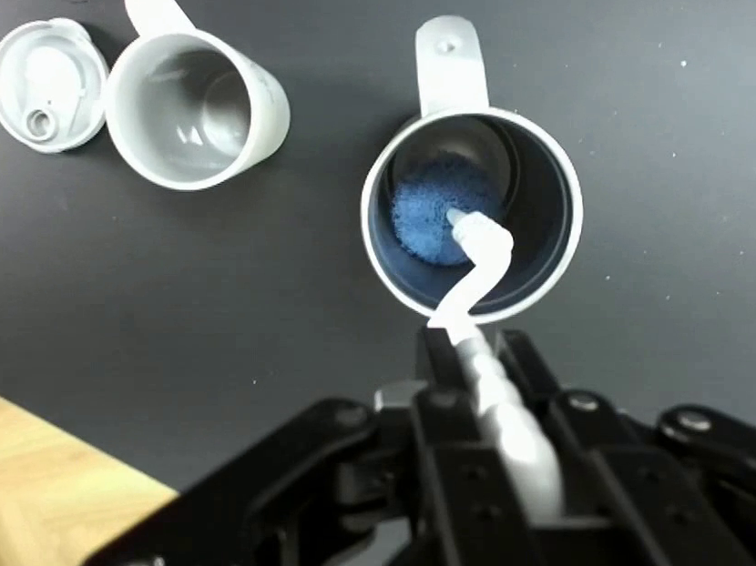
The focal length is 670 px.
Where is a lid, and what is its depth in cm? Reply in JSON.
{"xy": [46, 65], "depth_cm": 47.7}
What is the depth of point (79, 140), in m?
0.483
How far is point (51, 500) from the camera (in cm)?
148.7
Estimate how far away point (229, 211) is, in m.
0.505
